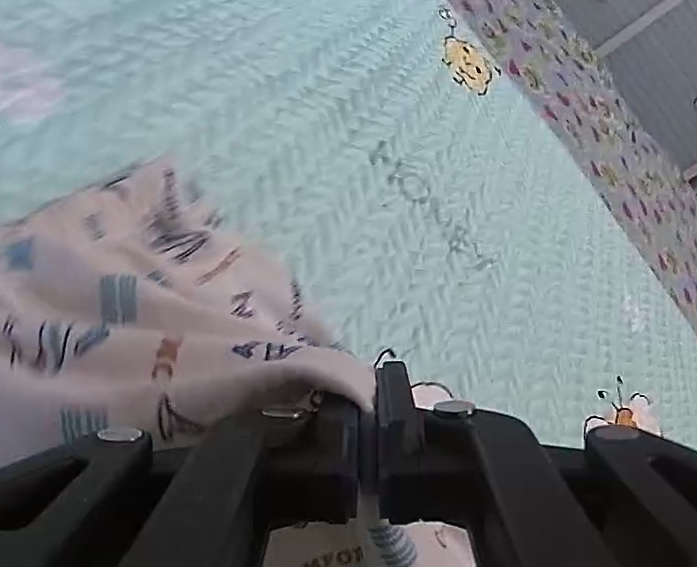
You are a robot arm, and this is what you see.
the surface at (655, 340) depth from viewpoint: 31.4 inches
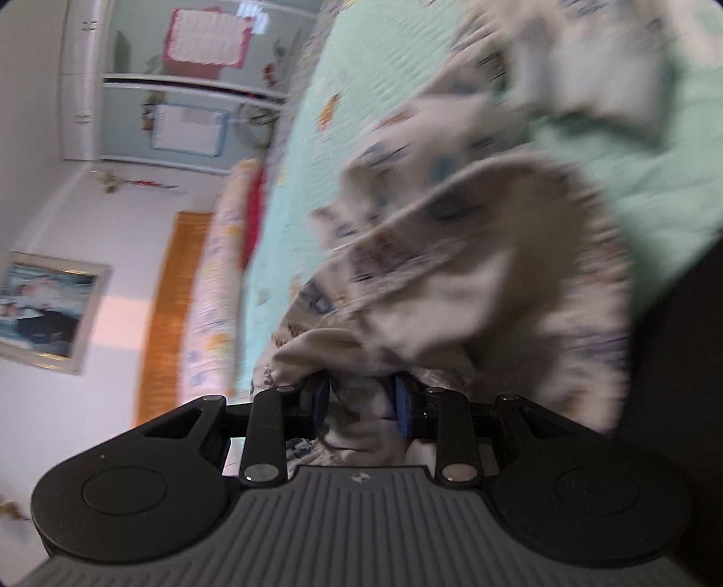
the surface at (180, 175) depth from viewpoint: 94.8 inches
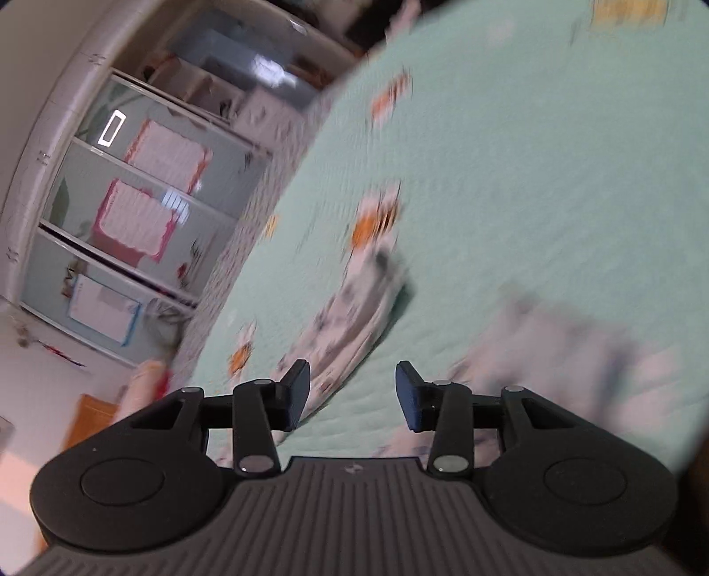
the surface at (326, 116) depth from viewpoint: 35.1 inches
